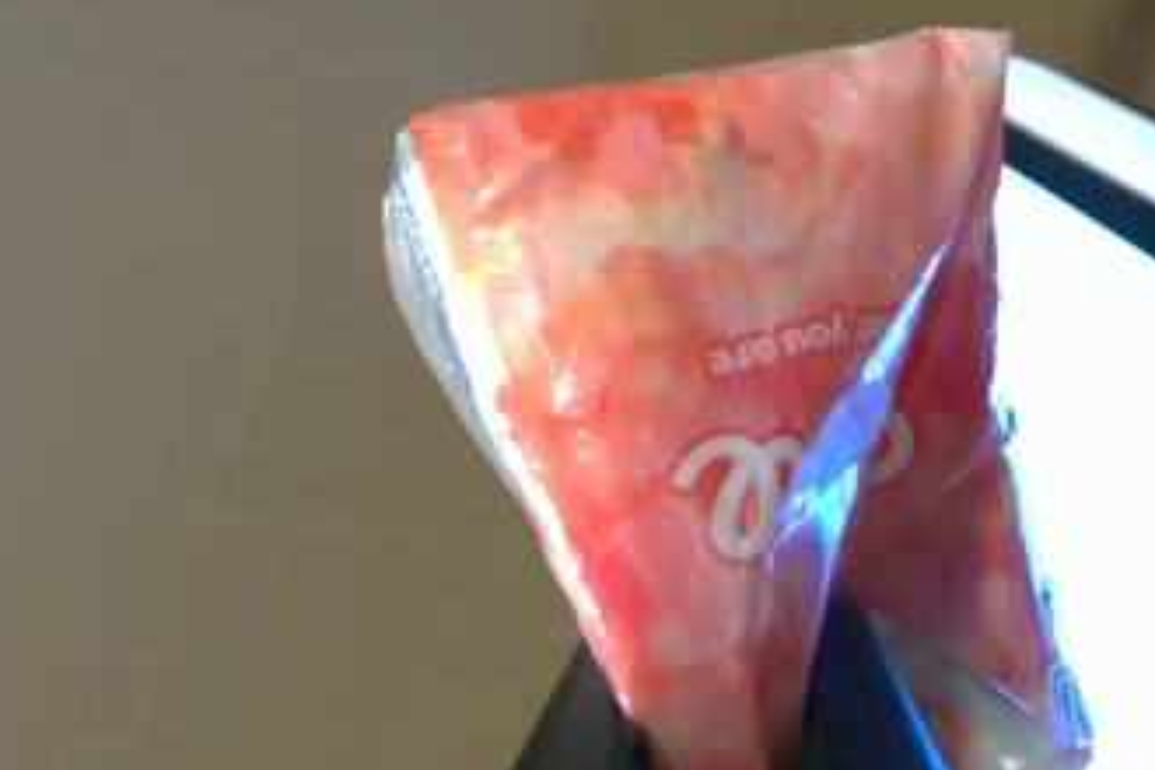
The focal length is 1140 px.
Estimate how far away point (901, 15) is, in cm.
25.2
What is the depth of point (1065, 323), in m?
0.15
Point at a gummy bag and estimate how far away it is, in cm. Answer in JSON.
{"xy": [694, 243], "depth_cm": 8.2}
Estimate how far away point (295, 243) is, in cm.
23.6
